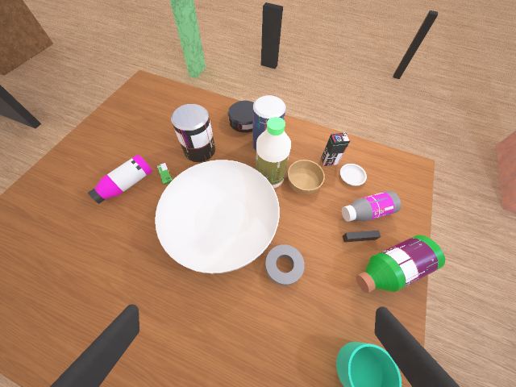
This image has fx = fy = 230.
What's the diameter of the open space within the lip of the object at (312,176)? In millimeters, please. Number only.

74

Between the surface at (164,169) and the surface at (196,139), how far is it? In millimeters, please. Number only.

111

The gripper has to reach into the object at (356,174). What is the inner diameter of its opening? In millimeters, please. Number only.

52

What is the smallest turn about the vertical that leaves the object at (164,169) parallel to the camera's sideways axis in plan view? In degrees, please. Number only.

63

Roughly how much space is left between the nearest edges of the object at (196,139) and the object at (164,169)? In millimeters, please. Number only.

46

